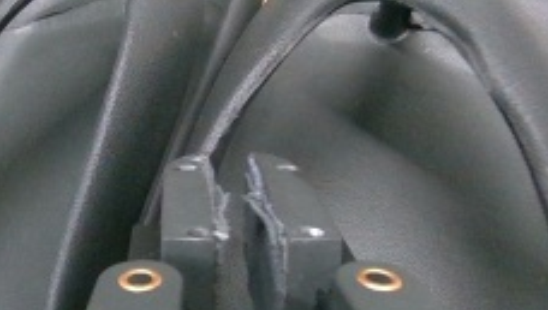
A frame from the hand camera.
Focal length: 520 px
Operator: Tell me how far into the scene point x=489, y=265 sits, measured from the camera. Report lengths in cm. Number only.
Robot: 14.6
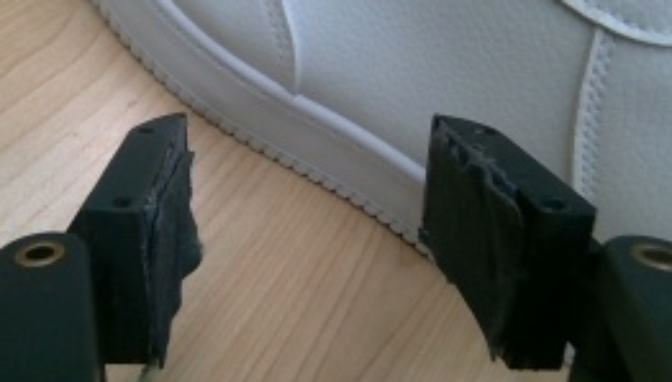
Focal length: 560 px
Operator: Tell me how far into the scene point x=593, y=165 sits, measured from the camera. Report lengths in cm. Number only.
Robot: 12.8
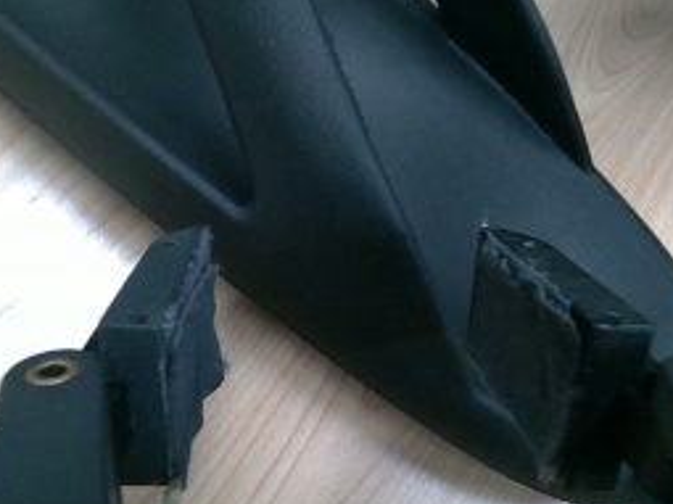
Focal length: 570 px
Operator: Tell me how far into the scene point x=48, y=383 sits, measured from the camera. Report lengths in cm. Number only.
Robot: 6.4
